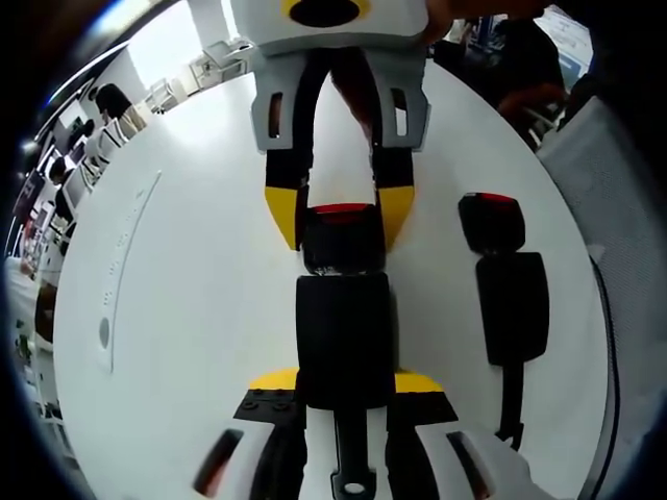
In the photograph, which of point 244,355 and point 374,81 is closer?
point 374,81

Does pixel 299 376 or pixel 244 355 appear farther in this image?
pixel 244 355

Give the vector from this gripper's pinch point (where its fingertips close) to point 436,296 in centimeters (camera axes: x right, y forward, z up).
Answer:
(5.9, 2.6, 3.7)

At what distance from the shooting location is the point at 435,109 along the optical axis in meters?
0.238

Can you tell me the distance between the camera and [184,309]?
147mm

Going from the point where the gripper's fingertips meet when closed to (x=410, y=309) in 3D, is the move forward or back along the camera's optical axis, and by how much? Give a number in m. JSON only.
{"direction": "forward", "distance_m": 0.024}

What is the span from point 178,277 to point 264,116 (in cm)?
15.4

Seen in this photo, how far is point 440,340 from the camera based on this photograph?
13.0 centimetres

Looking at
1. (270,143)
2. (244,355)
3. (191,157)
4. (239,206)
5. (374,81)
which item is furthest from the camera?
(191,157)

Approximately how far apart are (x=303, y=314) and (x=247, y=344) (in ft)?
0.207

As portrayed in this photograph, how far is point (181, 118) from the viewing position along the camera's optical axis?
323 mm

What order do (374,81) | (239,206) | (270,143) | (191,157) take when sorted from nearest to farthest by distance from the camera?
1. (374,81)
2. (270,143)
3. (239,206)
4. (191,157)

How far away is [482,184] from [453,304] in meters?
0.131

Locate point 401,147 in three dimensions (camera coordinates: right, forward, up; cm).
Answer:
(3.1, 10.6, 6.5)

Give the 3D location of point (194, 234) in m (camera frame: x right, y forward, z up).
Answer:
(-0.144, 0.175, 0.029)

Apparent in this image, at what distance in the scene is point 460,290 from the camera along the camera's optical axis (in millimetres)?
142

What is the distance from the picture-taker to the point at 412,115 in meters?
0.096

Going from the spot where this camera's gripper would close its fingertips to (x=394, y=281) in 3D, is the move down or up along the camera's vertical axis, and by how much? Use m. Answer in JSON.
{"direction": "up", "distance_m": 0.047}

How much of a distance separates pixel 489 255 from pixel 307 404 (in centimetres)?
15.1

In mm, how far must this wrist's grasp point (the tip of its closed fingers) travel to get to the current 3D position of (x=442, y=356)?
61

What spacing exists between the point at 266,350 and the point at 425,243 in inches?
5.40

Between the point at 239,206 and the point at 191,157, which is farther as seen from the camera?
the point at 191,157

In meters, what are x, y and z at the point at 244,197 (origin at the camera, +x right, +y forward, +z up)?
(-0.095, 0.187, 0.064)

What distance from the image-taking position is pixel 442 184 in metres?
0.179

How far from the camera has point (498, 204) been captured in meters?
0.131

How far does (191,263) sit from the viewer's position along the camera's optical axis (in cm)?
16.3

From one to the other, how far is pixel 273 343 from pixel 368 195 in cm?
13.6
